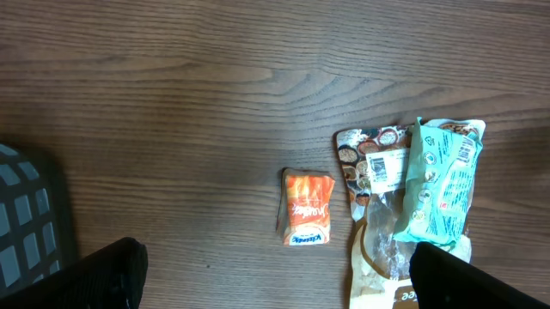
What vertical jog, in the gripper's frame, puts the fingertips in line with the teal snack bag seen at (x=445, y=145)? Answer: Move the gripper 35 millimeters down.
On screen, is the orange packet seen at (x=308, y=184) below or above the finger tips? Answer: In the picture, the orange packet seen at (x=308, y=184) is above the finger tips.
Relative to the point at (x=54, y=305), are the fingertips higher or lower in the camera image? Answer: In the camera image, the fingertips appear higher than the point at (x=54, y=305).
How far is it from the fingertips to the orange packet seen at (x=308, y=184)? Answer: That's about 182 millimeters.
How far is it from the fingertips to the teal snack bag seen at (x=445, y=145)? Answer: That's about 236 millimeters.
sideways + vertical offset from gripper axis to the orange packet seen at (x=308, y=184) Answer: Go 32 millimeters right and 75 millimeters down.
